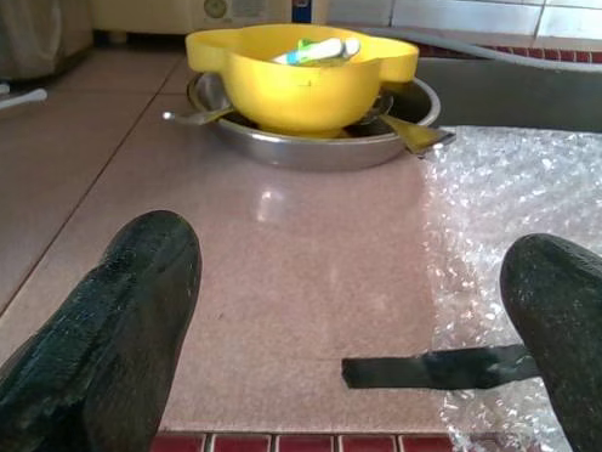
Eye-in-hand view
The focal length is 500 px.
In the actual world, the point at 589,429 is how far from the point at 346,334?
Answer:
12.3 centimeters
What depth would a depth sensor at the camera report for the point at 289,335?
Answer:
19.1 centimeters
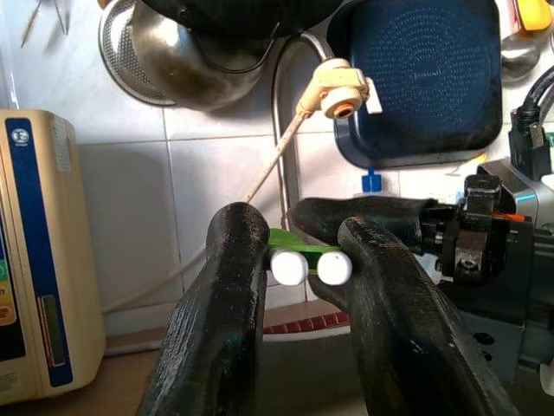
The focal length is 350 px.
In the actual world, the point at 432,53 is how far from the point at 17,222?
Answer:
59.4 centimeters
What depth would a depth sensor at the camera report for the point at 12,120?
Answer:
31.2 centimeters
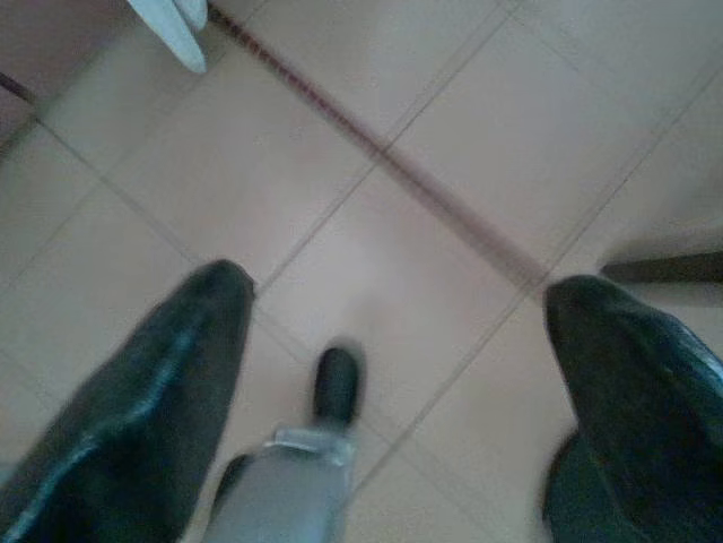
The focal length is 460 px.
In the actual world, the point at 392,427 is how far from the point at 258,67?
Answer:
56.9 centimeters
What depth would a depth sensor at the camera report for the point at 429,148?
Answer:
68.5 centimeters
